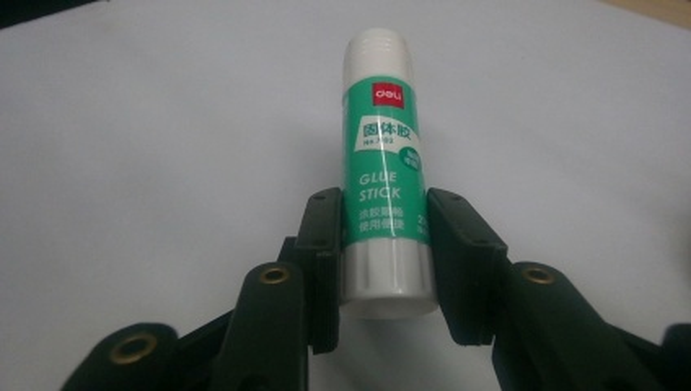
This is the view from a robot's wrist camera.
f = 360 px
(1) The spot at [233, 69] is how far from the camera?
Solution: I'd estimate 204 millimeters.
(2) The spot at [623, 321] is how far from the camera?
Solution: I'd estimate 116 millimeters.
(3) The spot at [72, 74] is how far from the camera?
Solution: I'd estimate 202 millimeters.
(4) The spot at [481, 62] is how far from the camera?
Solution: I'd estimate 206 millimeters.
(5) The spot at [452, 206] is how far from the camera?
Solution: I'd estimate 79 millimeters.
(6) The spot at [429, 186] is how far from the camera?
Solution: I'd estimate 152 millimeters.
